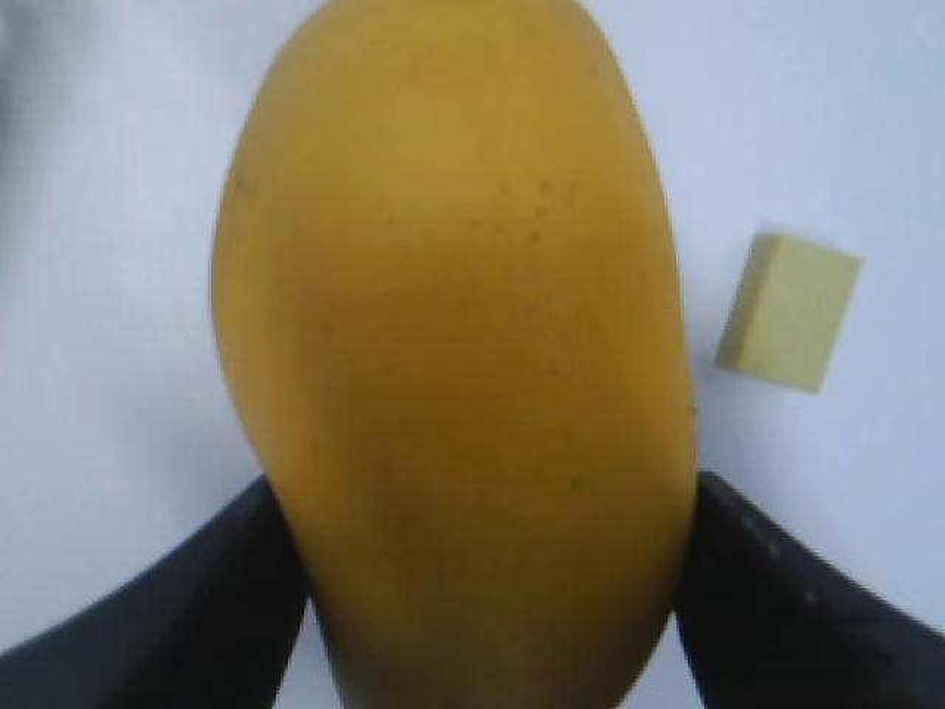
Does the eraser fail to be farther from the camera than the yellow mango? no
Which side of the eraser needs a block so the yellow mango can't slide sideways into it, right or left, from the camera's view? left
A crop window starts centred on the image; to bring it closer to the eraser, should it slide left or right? right
